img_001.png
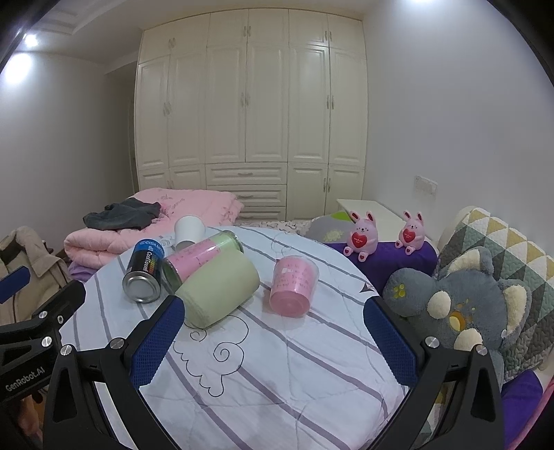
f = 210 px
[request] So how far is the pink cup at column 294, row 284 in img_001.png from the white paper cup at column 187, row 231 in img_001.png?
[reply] Close to 247 mm.
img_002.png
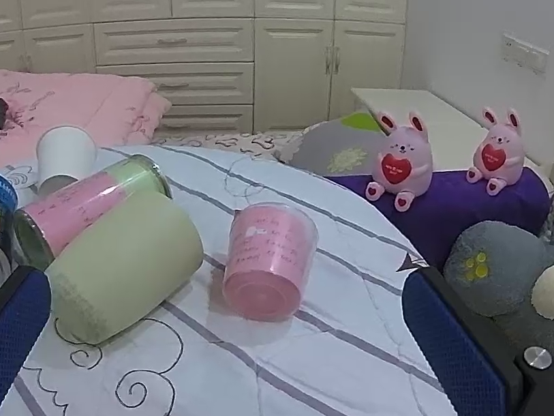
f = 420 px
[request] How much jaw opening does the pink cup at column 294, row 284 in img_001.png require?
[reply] Around 58 mm, I'd say.
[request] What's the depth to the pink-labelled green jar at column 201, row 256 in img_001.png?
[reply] Looks like 316 mm.
